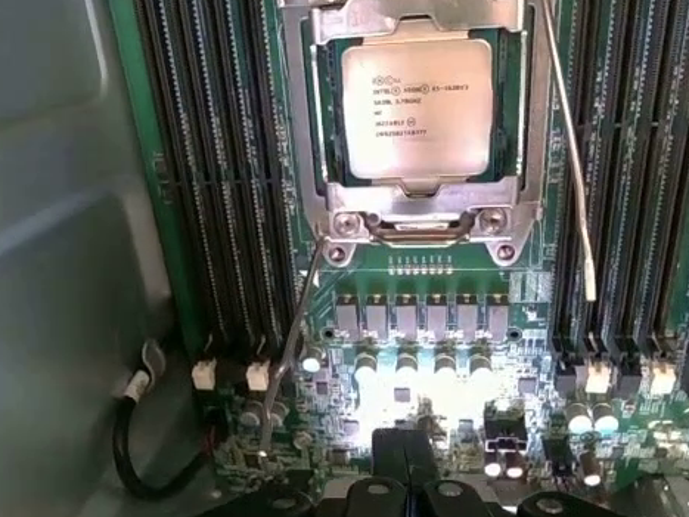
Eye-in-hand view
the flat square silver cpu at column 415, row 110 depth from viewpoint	0.17 metres
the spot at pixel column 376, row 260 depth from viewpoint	0.20 metres
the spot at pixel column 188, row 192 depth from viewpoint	0.20 metres
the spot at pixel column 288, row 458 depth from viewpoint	0.25 metres
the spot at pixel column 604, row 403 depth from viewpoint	0.21 metres
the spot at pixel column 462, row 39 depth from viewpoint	0.16 metres
